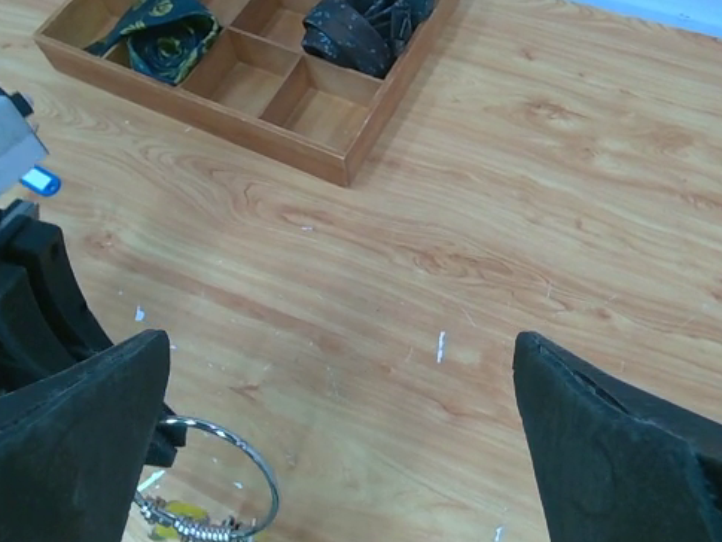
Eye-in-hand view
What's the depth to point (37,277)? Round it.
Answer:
23 centimeters
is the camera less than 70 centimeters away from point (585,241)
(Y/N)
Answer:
Y
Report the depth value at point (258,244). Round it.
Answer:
51 centimeters
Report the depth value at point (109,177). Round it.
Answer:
55 centimeters
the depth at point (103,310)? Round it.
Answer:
49 centimeters
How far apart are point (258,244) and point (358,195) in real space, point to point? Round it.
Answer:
10 centimeters
